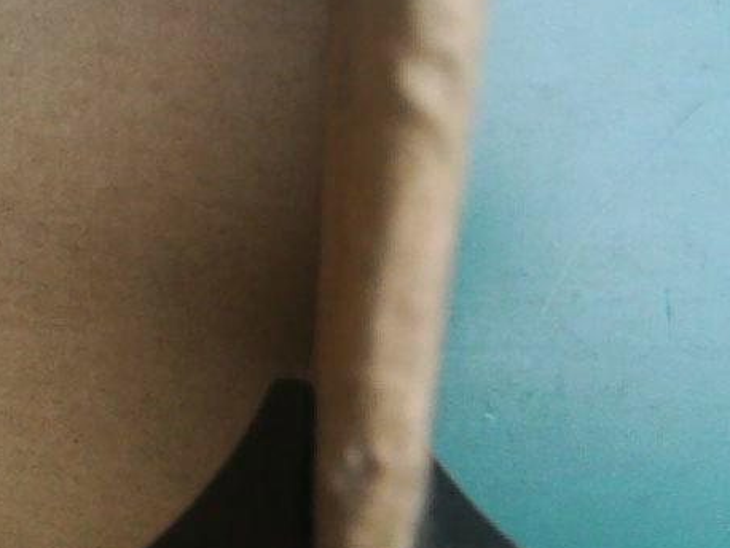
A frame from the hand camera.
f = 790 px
Prompt: The spot at pixel (722, 480) is how far from the camera, in cm? Round it. Answer in JSON.
Response: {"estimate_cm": 19}

Prompt: What is the depth value of the spot at pixel (724, 48), in cm? Round it. Answer in JSON.
Response: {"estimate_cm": 17}

Prompt: What distance is the spot at pixel (694, 518) from the camera at, in cm? Round it. Answer in JSON.
Response: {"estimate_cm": 20}

Prompt: Need depth of the spot at pixel (365, 475) from the camera. [cm] Round it. Answer in JSON.
Response: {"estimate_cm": 9}

Prompt: camera to the spot at pixel (718, 303) distance pls
[cm] Round it. Answer in JSON.
Response: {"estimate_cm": 18}

Prompt: Is the separation between the spot at pixel (726, 105) and the camera under 10 cm? Answer in JSON.
Response: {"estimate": false}

Prompt: what is distance of the spot at pixel (700, 262) to the camera
[cm] Round it. Answer in JSON.
Response: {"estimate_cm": 18}

Prompt: The spot at pixel (700, 262) and the spot at pixel (694, 518): distance, in cm? Round it. Answer in JSON.
Response: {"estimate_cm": 6}

